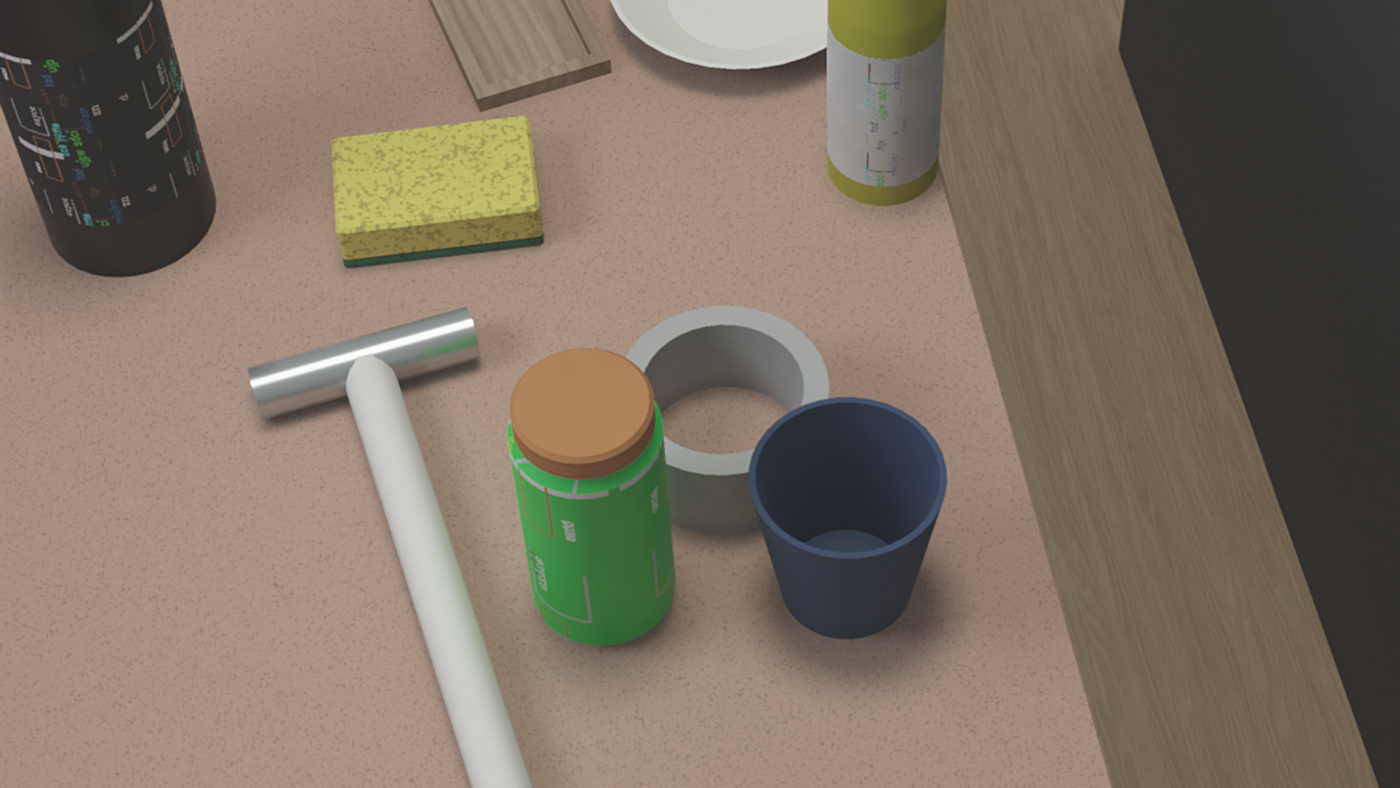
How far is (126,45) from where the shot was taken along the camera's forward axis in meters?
1.186

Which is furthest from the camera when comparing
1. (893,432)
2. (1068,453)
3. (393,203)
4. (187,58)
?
(1068,453)

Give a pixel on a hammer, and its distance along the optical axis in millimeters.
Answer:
[413,512], 1168 millimeters

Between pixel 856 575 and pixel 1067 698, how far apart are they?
0.117 meters

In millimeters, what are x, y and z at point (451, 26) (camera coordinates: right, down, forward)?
(-135, -200, 1383)

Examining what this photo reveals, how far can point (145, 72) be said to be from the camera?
120.7 centimetres

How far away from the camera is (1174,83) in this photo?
7.122 ft

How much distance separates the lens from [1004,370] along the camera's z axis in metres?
2.128

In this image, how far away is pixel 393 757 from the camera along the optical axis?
1.119 metres

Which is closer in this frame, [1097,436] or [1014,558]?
[1014,558]

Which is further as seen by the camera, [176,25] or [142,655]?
[176,25]

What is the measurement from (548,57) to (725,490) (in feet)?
1.080

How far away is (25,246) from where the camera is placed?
1311 millimetres

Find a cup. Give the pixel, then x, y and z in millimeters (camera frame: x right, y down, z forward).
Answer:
[847,504], at (68, 51, 1167)

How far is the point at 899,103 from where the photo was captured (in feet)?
4.089

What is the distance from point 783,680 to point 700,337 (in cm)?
17.4

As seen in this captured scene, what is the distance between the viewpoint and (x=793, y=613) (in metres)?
1.151

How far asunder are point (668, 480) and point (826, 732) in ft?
0.449

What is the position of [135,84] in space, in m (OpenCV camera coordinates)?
(-0.268, -0.147, 1.205)
